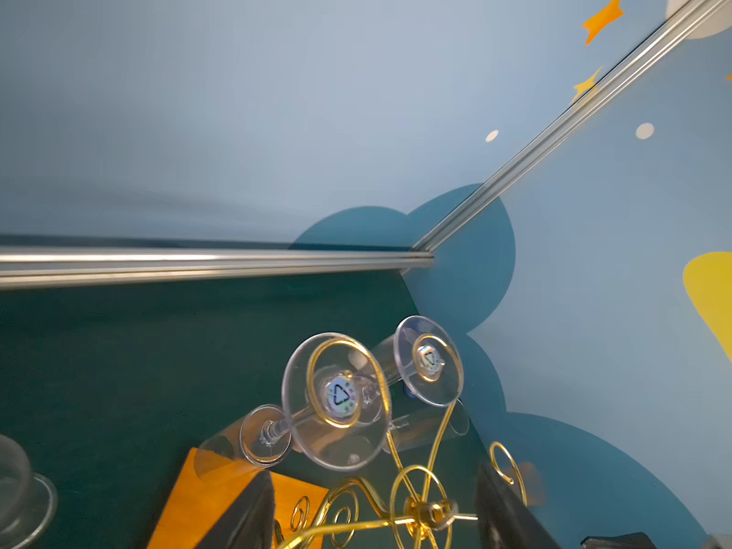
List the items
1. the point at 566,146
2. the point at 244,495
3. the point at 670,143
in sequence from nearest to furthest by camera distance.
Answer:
1. the point at 244,495
2. the point at 670,143
3. the point at 566,146

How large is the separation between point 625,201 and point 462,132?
354 millimetres

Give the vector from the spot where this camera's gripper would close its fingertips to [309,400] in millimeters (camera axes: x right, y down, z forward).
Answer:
(-31, 2, 67)

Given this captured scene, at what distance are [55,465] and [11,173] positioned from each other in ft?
0.89

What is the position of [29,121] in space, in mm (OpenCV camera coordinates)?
(-271, -115, 269)

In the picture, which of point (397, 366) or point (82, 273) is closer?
point (397, 366)

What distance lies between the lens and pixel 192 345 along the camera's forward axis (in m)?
0.46

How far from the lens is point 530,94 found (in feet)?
1.79

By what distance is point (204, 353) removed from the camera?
46.2cm

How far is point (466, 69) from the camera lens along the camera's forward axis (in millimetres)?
433

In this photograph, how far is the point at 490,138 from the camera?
1.999ft

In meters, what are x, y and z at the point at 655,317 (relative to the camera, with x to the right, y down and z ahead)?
(0.556, 0.077, 0.570)

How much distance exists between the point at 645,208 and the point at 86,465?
927mm

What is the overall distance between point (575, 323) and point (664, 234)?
214 millimetres

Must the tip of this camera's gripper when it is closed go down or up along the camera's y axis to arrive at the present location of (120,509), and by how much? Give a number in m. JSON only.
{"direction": "down", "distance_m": 0.181}

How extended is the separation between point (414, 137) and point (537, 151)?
351mm

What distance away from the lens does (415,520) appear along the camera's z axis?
0.605ft

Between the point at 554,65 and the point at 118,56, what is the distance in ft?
1.85

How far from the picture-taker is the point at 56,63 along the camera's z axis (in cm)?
24.9

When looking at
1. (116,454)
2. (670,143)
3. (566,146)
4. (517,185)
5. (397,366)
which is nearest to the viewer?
(397,366)

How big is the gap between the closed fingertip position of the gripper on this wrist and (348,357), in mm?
100

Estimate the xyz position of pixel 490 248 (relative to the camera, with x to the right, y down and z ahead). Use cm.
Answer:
(31.7, -5.6, 77.9)

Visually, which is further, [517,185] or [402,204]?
[517,185]

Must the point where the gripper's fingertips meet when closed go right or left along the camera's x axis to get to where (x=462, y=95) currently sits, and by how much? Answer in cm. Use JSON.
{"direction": "right", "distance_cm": 14.1}

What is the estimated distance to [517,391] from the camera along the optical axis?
2.435ft

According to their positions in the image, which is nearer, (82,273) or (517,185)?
(82,273)

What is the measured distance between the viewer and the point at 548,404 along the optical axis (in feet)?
2.28
